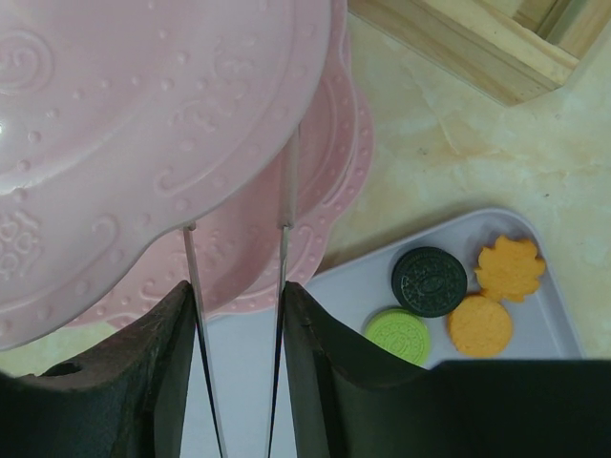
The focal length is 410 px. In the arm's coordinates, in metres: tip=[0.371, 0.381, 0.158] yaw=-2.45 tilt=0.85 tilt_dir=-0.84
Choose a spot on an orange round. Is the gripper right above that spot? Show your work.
Orange round: at (480, 324)
Spot straight below the gripper: (244, 281)
Offset right in the image ≈ 0.150 m
Offset up in the image ≈ -0.043 m
Image right, in the arm's axes = (cos(yaw), sin(yaw)) = (cos(-2.45), sin(-2.45)) = (-0.770, -0.638)
Image up, in the arm's axes = (-sin(yaw), cos(yaw)) = (0.638, -0.770)
Move = offset right · image right + offset up · image up = 0.150 · (-0.770, -0.638) + (-0.043) · (0.638, -0.770) = (-0.143, -0.063) m
New position = tip + move = (0.371, 0.381) + (-0.143, -0.063) = (0.228, 0.318) m
Distance to move = √((-0.143)² + (-0.063)²) = 0.156 m
Lined up (within 0.02 m)? 0.156 ≥ 0.02, so no
